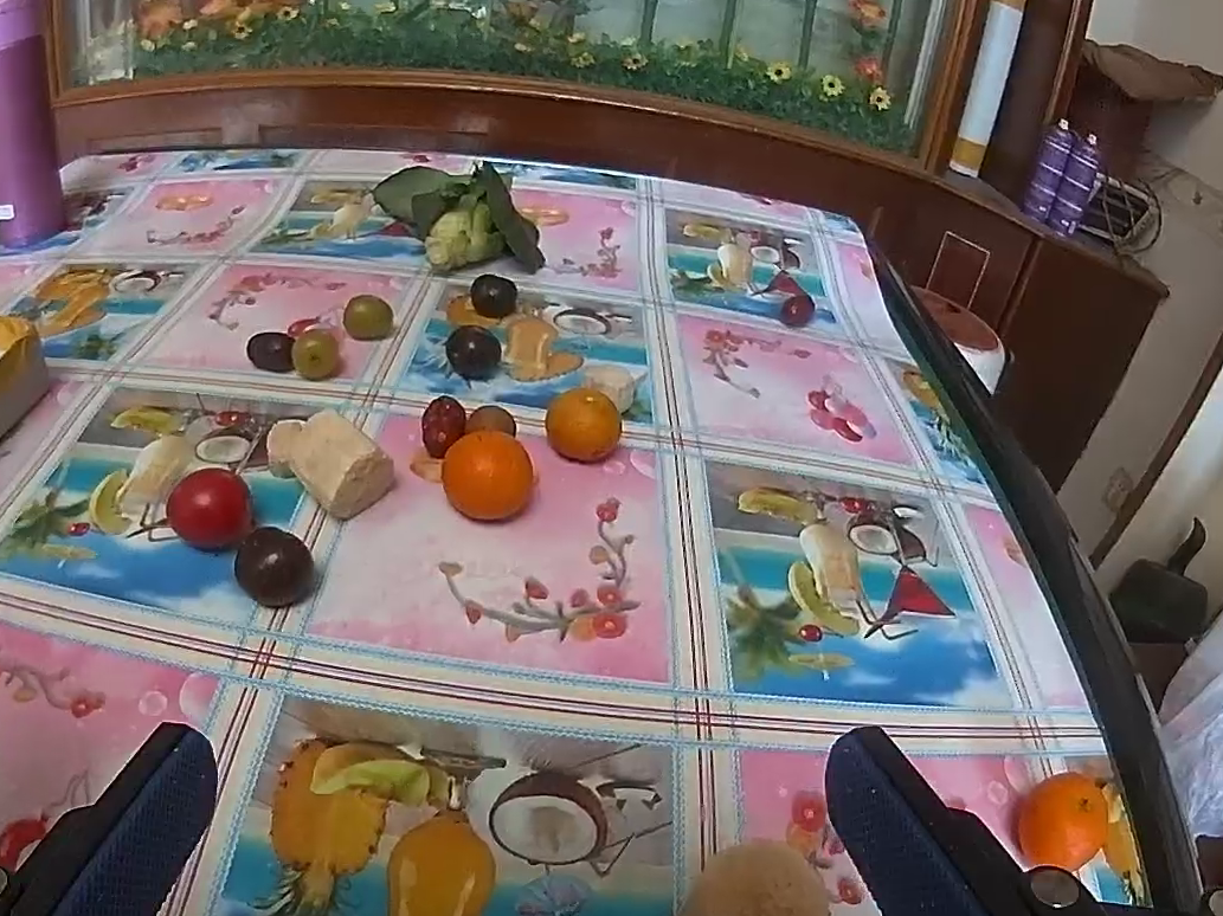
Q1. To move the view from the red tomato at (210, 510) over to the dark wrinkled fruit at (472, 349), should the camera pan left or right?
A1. Right.

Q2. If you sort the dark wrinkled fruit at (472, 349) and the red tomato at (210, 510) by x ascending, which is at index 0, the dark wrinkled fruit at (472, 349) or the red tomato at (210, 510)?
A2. The red tomato.

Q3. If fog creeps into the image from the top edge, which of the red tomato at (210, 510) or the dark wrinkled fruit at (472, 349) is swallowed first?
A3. The dark wrinkled fruit.

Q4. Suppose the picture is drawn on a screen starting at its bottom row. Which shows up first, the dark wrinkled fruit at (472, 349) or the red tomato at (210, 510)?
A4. The red tomato.

